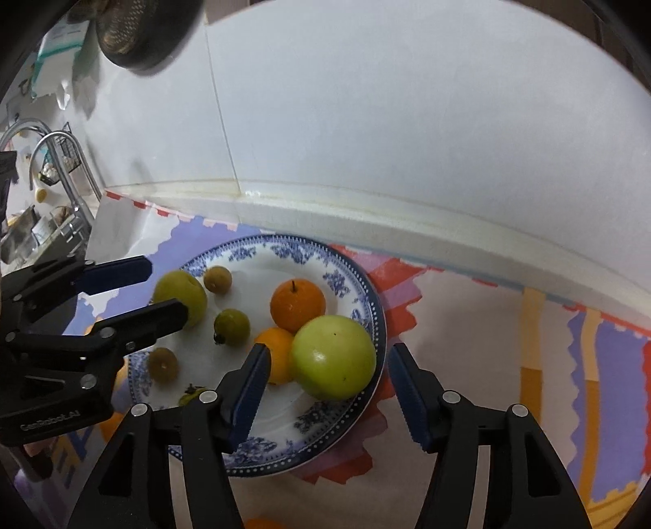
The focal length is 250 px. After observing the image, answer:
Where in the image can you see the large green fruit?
(334, 357)

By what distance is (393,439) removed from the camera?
0.12 m

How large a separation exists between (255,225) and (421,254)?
0.588ft

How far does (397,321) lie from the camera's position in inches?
7.26

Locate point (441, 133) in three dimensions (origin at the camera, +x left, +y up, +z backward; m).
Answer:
(-0.082, 0.095, -0.148)

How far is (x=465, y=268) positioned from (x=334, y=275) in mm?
116

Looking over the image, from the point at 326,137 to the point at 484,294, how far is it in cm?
18.7

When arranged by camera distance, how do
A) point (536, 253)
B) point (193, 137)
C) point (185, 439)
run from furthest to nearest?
point (193, 137) → point (536, 253) → point (185, 439)

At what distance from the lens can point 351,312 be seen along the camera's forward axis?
0.602 feet

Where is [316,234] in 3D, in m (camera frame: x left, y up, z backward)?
(0.009, 0.030, -0.246)

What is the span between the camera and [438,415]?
0.07 meters

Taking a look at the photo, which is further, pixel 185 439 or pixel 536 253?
pixel 536 253

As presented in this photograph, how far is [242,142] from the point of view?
0.22 m

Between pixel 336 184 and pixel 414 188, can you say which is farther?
pixel 336 184

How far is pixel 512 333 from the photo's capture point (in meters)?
0.16

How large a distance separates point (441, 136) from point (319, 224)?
0.448 feet

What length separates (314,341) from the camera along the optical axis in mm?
125

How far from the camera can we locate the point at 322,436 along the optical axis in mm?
117
